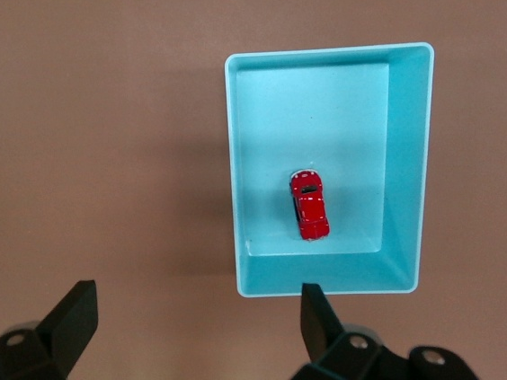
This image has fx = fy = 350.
end effector centering move for the blue box @ [343, 112] - 19cm to the right; 10cm up
required lateral move for the red car @ [306, 182] - right
remaining stroke from fingertips to the red car @ [306, 182] - 35cm
